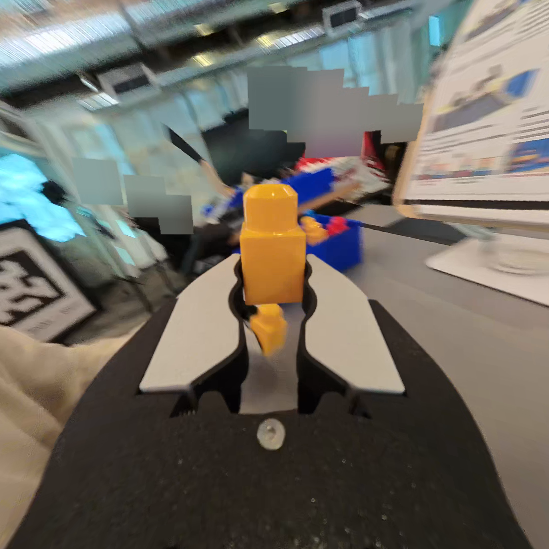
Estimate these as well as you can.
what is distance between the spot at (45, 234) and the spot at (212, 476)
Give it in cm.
about 524.7 centimetres
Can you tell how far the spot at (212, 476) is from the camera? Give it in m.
about 0.043 metres
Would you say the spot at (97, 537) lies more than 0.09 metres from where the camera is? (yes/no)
no
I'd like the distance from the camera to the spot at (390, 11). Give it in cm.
about 419.0 centimetres
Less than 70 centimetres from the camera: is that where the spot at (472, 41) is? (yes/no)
yes
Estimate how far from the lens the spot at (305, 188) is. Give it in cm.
about 95.9 centimetres
